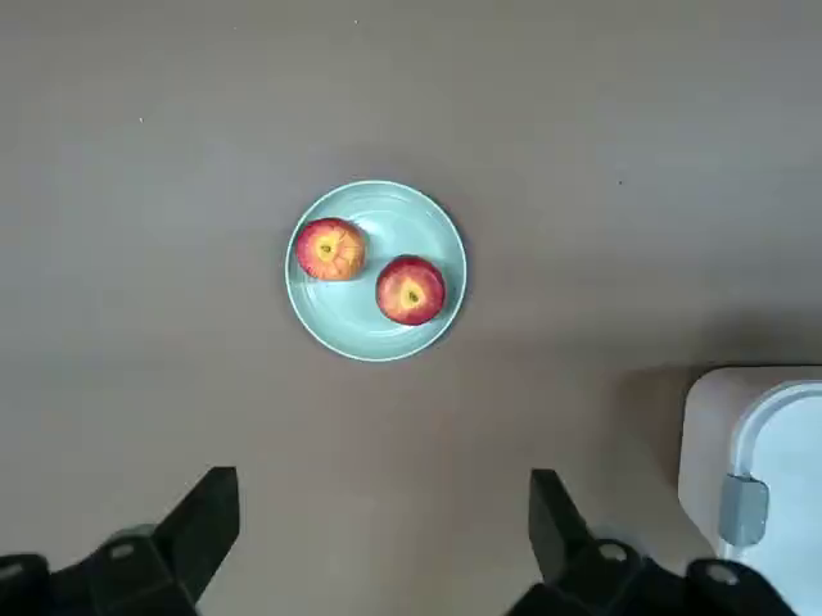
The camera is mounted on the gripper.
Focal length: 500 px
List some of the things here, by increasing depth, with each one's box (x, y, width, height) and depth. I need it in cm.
- white plastic container: [679, 367, 143, 249], 44.8 cm
- red apple: [376, 255, 70, 71], 50.3 cm
- red apple: [295, 218, 71, 63], 50.6 cm
- turquoise plate: [285, 181, 183, 181], 57.7 cm

